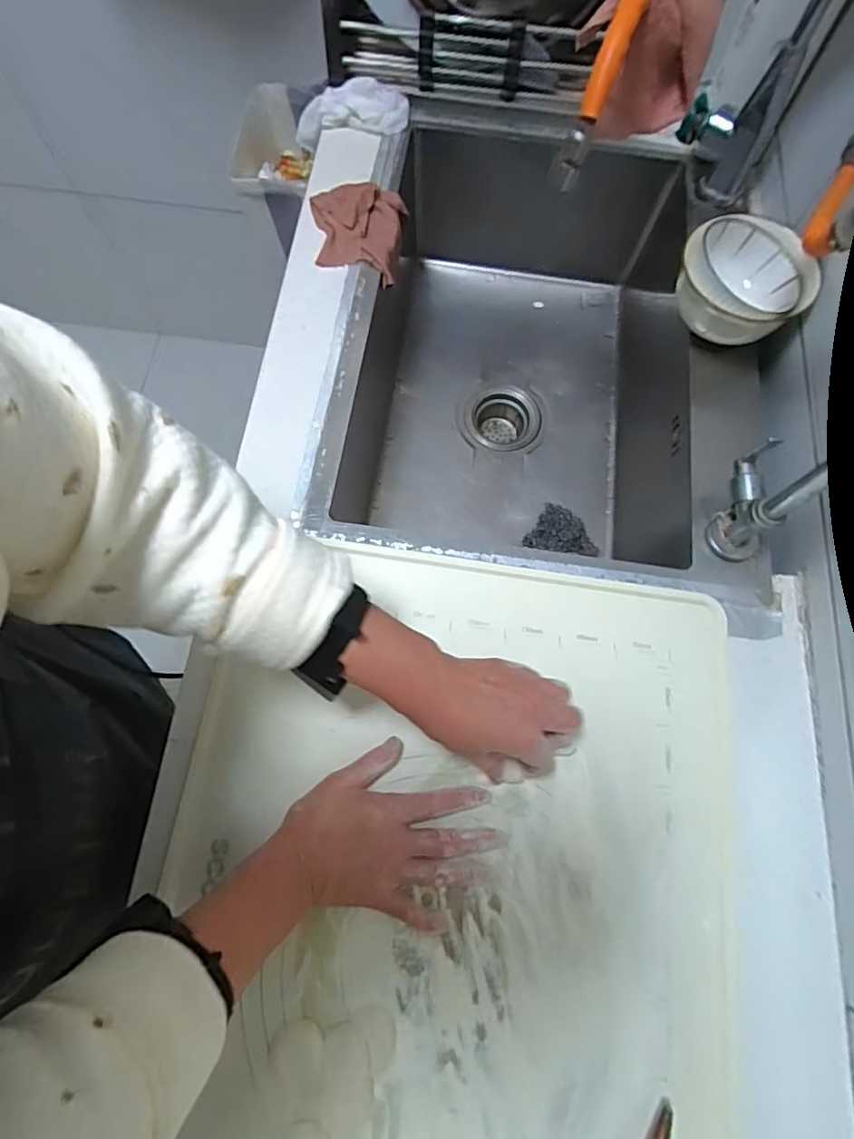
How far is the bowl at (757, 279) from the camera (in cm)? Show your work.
Edges: (676, 281), (821, 281)
Real size ~ 15.0 cm
Size in the image = 821 - 676 = 145 px
Focal length ~ 550 px
Depth = focal length * real size / size in the image = 550 * 15.0 / 145 = 56.9 cm
